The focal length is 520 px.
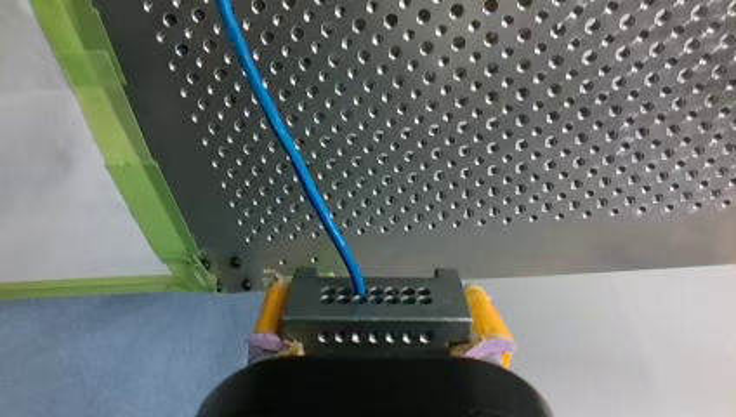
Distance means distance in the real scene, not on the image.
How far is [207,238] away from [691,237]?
0.40 metres

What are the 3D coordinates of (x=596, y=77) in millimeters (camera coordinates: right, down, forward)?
(146, -94, 339)

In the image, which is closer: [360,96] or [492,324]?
[492,324]

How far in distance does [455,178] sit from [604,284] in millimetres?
409

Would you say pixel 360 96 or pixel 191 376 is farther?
pixel 191 376

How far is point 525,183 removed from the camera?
1.300 feet

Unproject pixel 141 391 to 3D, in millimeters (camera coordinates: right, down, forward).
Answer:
(-285, 210, 654)

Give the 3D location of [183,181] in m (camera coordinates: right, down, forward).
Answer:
(-0.151, -0.033, 0.421)

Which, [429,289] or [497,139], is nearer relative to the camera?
[429,289]

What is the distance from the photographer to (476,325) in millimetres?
118

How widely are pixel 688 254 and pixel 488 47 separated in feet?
0.82

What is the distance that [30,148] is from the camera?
41.5cm

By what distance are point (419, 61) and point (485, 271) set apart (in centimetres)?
20.3

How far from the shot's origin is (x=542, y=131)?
1.204ft

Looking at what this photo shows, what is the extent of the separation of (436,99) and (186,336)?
450 mm

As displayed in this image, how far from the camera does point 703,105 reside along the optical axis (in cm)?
34.5

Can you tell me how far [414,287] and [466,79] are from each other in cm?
25.5

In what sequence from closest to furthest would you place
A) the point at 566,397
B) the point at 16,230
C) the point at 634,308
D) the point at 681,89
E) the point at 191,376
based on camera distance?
the point at 681,89 < the point at 16,230 < the point at 191,376 < the point at 634,308 < the point at 566,397

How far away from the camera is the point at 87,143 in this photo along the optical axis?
0.41 metres

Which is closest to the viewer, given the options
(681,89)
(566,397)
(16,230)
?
(681,89)

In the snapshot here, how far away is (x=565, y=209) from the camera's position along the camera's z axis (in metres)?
0.41

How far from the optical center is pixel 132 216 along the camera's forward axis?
45.1cm

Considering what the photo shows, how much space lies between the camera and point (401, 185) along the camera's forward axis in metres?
0.41
